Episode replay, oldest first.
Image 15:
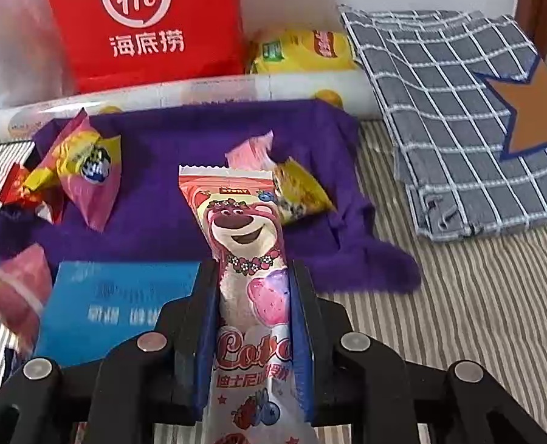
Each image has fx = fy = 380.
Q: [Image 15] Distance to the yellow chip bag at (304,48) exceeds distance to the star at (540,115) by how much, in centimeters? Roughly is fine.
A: 11 cm.
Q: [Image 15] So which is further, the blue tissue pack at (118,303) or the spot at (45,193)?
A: The spot at (45,193).
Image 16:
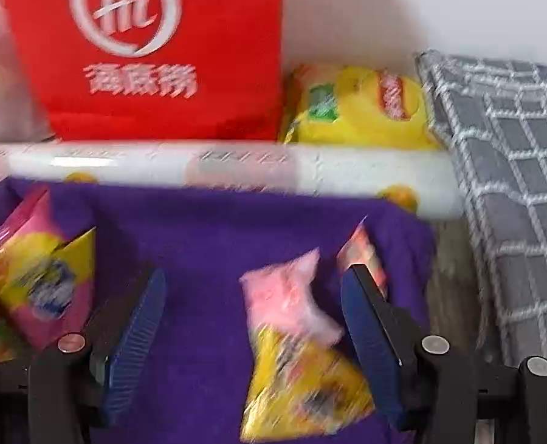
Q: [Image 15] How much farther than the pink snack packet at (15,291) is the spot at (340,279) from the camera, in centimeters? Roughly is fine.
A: 6 cm.
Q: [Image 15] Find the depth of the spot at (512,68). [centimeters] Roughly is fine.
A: 37 cm.
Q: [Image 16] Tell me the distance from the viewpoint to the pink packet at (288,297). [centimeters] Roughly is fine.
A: 23 cm.
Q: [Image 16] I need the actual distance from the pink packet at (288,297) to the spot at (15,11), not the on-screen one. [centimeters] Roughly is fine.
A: 30 cm.
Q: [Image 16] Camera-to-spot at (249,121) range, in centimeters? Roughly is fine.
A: 29 cm.
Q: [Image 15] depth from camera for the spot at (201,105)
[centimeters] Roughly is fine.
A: 39 cm.
